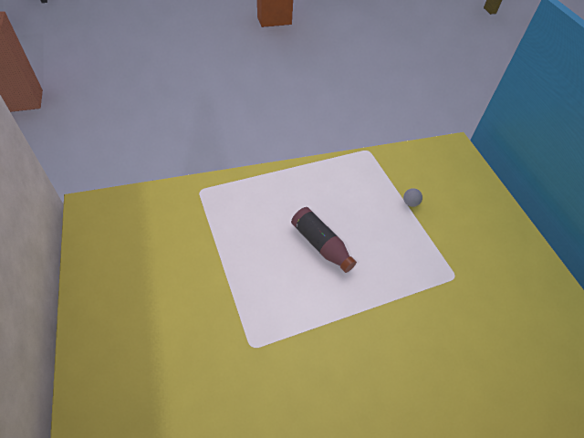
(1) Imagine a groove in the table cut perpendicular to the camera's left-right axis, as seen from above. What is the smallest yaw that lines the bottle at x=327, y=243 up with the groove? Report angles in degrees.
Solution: about 42 deg
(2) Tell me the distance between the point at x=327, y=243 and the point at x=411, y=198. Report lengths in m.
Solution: about 0.228 meters
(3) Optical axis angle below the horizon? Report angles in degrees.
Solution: about 52 deg
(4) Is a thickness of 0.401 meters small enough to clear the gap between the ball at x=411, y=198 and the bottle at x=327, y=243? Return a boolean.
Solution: false
